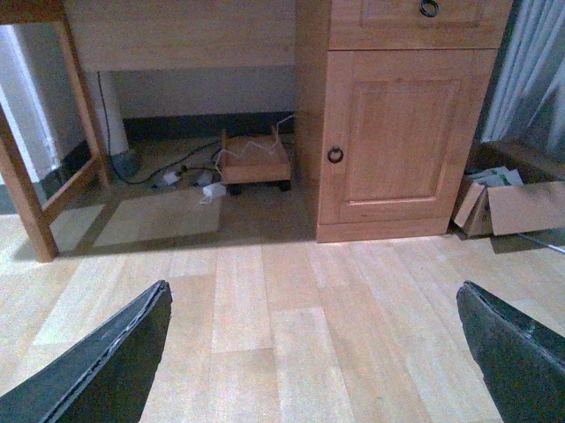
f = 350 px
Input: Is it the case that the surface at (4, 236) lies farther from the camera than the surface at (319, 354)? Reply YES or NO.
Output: YES
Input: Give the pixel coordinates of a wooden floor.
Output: (257, 353)
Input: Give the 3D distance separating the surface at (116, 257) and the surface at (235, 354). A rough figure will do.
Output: 0.50 m
